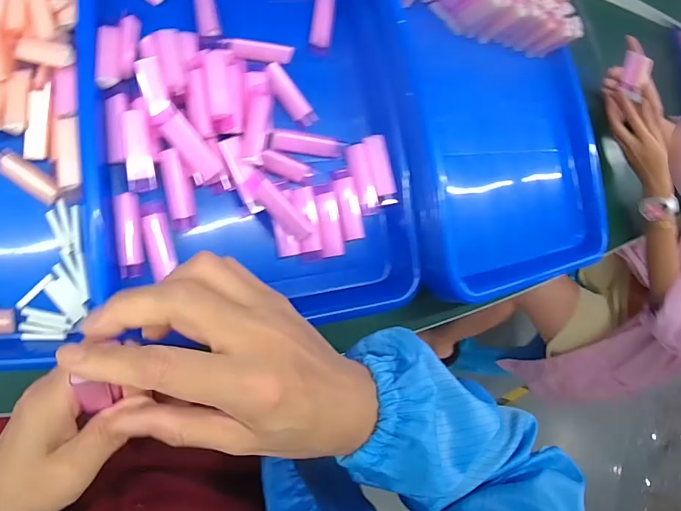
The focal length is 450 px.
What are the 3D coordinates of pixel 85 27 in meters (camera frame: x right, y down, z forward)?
(-0.177, -0.163, 0.255)

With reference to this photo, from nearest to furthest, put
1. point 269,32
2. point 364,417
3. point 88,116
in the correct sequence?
point 364,417 < point 88,116 < point 269,32

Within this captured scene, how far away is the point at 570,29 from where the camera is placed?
0.39 meters

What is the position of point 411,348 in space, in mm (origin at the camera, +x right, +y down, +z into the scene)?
(46, 57, 274)

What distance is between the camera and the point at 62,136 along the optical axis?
0.848 feet

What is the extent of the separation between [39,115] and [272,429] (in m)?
0.25

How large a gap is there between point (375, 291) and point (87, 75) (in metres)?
0.28

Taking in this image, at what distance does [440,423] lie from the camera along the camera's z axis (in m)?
0.26

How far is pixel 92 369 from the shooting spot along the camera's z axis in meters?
0.16

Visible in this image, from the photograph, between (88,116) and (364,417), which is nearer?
(364,417)

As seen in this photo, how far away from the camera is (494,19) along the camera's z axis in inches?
14.29

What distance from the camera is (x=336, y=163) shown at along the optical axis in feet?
1.20

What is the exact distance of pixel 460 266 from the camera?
1.162 feet

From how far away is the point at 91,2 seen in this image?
0.839 ft

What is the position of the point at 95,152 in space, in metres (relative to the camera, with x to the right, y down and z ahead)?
(-0.159, -0.067, 0.258)

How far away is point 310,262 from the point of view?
1.149ft

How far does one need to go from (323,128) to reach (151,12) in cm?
16.8

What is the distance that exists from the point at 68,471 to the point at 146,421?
0.201 feet

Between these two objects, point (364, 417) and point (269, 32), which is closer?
point (364, 417)

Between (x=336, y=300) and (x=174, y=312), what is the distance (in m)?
0.20

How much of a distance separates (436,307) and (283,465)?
0.19 metres

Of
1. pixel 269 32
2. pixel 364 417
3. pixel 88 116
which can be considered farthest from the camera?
pixel 269 32
